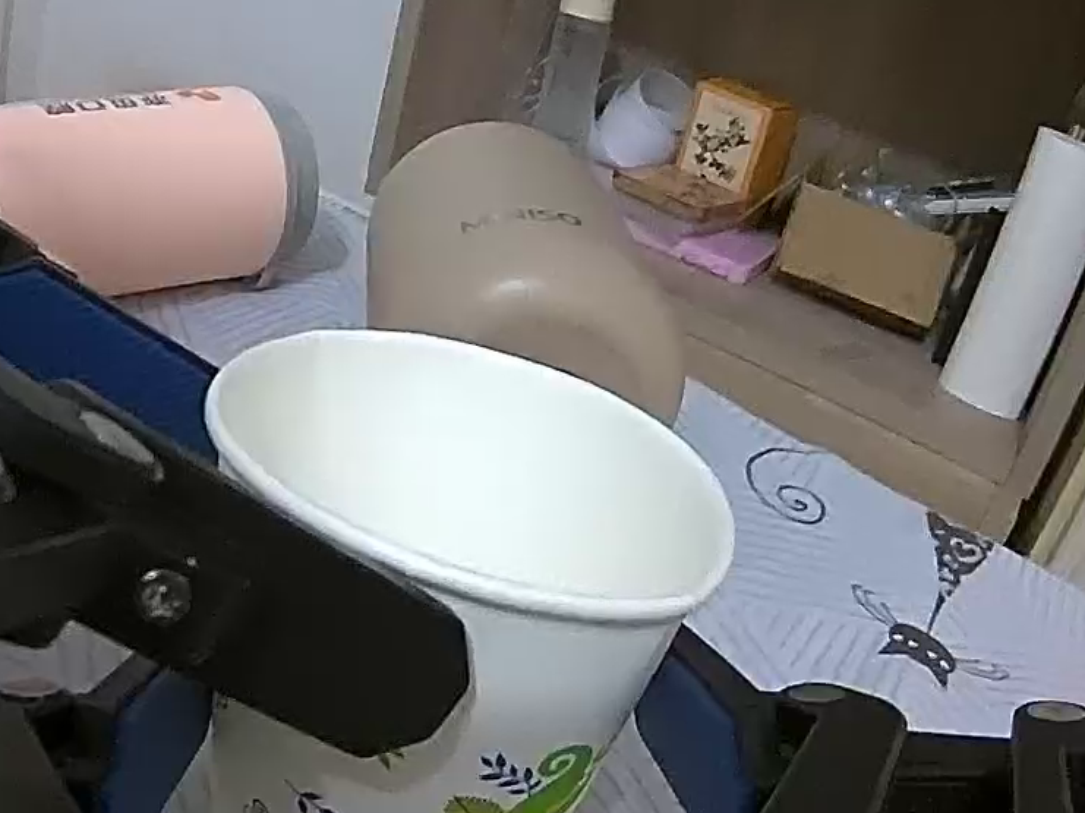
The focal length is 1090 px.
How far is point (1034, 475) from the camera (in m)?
0.550
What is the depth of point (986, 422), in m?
0.605
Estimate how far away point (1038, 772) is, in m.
0.074
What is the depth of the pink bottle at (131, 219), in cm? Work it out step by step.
Real span ≈ 5.8 cm
Opposite edges: (120, 96), (139, 292)
Span in pixels = √((139 − 120)² + (292 − 96)²) = 197 px
Depth = focal length × real span / span in pixels = 1090 × 5.8 / 197 = 32.1 cm
